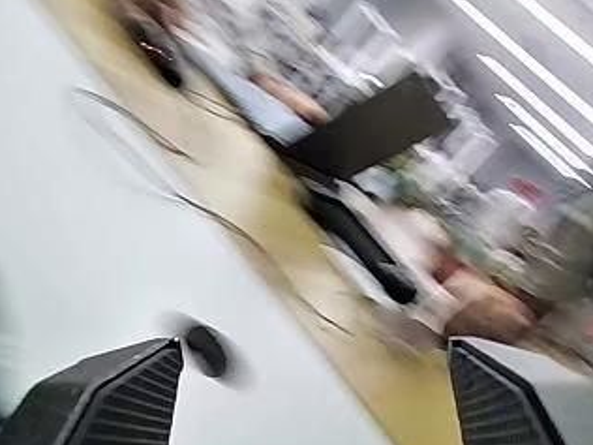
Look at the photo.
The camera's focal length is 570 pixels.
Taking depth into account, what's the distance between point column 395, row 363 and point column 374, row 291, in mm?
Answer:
Straight line: 142 mm.
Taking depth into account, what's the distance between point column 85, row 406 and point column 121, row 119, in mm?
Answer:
Straight line: 486 mm.
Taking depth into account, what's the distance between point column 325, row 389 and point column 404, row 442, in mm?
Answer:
Straight line: 82 mm.
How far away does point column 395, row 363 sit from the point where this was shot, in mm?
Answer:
Estimated at 533 mm.
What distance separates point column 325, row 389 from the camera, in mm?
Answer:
379 mm, roughly.
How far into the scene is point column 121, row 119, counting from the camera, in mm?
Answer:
The camera is 526 mm from point column 121, row 119.
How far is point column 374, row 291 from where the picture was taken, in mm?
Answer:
Roughly 665 mm from the viewpoint.
